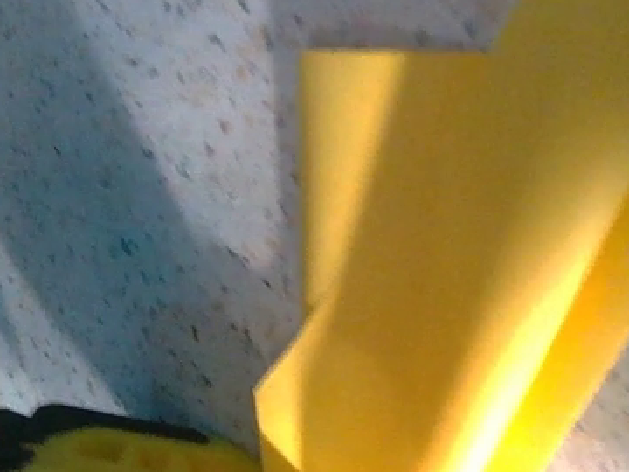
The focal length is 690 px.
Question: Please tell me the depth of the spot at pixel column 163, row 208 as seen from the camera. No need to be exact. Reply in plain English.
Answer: Close to 158 millimetres.

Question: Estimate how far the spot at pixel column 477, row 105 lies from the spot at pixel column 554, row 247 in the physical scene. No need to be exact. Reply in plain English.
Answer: Around 23 millimetres.

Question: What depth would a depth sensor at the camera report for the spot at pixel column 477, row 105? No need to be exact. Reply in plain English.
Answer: 98 millimetres from the camera.

